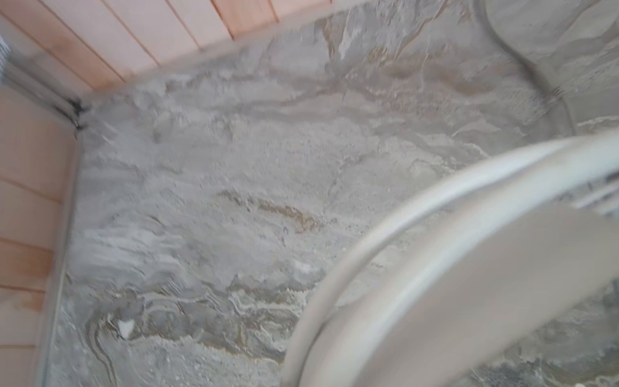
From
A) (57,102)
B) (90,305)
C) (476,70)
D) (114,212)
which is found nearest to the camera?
(476,70)

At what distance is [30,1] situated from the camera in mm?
382

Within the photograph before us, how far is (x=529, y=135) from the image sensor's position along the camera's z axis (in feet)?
0.93

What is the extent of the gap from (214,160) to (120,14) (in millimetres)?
220

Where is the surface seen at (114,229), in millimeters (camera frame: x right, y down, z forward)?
(-234, 41, 375)

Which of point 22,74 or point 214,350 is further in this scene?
point 22,74

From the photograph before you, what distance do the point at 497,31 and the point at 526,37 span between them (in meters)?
0.03

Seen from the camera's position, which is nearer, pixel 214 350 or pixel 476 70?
pixel 214 350

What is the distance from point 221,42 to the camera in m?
0.45

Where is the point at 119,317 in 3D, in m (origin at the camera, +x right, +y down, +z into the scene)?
(-0.205, 0.125, 0.331)

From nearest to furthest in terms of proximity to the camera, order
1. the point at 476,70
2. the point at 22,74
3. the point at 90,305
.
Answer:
1. the point at 476,70
2. the point at 90,305
3. the point at 22,74

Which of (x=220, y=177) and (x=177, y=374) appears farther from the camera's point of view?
(x=220, y=177)

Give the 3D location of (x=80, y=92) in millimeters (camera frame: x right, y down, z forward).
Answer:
(-361, -147, 503)

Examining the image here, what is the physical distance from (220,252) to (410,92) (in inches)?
9.35

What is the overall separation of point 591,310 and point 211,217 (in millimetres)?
323

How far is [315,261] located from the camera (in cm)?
29.4

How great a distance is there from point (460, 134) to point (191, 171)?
28.0cm

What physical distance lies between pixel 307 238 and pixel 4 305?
401mm

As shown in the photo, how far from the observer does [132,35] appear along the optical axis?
43.3cm

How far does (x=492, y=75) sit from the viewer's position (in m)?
0.31

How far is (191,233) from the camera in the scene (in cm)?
34.3

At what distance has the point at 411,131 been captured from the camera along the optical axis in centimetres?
31.3

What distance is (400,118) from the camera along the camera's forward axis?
0.32 meters
